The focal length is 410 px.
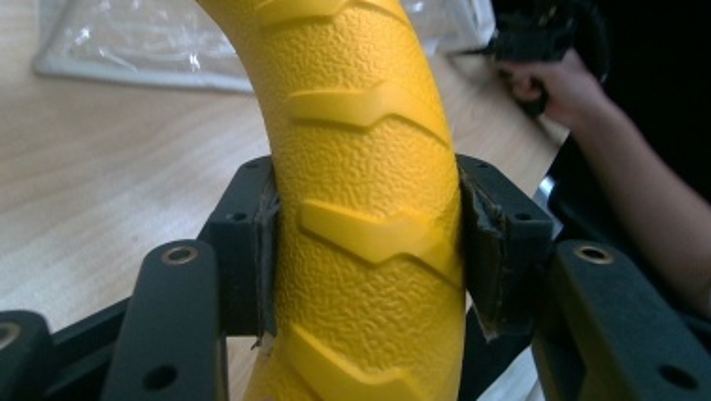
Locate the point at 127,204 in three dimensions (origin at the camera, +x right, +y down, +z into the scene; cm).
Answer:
(-12.2, 0.2, 21.2)

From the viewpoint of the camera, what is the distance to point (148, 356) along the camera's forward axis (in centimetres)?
5.2

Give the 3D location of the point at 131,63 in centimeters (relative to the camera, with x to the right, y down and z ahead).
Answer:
(-14.2, -8.7, 25.0)

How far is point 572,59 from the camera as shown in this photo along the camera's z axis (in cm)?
47.3

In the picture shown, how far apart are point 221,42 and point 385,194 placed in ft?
0.889

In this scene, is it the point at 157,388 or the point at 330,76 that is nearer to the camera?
the point at 157,388

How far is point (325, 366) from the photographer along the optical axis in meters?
0.076

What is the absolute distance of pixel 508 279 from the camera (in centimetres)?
8.0

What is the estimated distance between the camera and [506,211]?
0.080m

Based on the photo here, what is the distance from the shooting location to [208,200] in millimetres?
239

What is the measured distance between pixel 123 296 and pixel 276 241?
14.7cm

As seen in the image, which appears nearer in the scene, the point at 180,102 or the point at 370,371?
the point at 370,371

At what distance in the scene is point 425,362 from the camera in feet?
0.259

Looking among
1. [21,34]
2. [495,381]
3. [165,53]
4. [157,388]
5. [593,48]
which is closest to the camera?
[157,388]

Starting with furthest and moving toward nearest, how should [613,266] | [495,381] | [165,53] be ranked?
[495,381]
[165,53]
[613,266]

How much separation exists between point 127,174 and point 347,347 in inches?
7.65

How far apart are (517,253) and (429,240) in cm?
1.7

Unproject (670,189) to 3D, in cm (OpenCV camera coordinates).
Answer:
(35.8, -1.3, 47.9)

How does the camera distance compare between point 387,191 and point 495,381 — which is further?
point 495,381

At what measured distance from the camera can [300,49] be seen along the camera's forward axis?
8.3 cm

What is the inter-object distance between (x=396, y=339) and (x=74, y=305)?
6.75 inches

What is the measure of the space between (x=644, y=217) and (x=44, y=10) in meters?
0.597

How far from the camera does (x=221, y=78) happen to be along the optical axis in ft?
0.933
